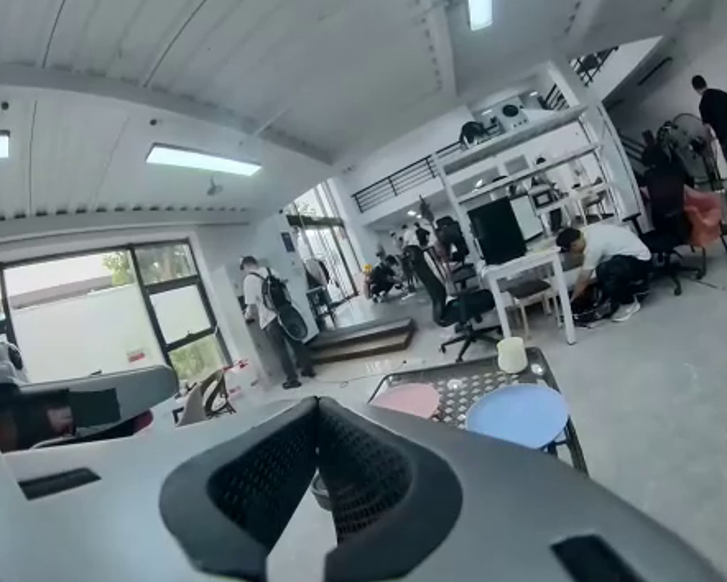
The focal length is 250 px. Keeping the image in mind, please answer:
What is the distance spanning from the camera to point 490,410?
62.6cm

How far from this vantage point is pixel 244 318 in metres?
3.091

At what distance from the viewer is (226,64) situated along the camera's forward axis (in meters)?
1.213

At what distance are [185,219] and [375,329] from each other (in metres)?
3.156

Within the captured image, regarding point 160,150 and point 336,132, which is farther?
point 336,132

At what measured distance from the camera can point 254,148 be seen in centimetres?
239.9

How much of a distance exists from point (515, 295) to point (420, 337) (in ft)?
4.361

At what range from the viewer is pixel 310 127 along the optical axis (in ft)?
8.139

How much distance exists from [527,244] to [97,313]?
4.626 metres

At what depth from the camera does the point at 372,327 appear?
366.1 centimetres

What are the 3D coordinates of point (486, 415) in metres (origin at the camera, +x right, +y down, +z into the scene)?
(0.334, 0.330, 0.615)

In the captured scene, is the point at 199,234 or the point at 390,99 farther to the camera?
the point at 199,234

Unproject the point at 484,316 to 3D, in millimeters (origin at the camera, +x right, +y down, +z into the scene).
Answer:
(1325, 281, 2653)

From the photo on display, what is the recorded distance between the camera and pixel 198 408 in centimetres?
135.2

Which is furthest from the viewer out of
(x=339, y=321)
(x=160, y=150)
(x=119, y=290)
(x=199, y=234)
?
(x=339, y=321)

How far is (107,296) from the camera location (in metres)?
2.062

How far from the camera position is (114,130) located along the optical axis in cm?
111.7

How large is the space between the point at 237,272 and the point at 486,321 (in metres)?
3.156

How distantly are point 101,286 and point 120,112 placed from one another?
7.093 feet

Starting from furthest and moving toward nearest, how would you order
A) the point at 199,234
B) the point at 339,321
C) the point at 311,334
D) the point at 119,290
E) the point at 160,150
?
1. the point at 339,321
2. the point at 311,334
3. the point at 199,234
4. the point at 119,290
5. the point at 160,150

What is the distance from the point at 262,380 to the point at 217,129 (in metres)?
3.061

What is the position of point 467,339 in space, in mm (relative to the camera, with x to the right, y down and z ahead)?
(984, 454, 2290)

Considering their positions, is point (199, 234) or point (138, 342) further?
point (199, 234)
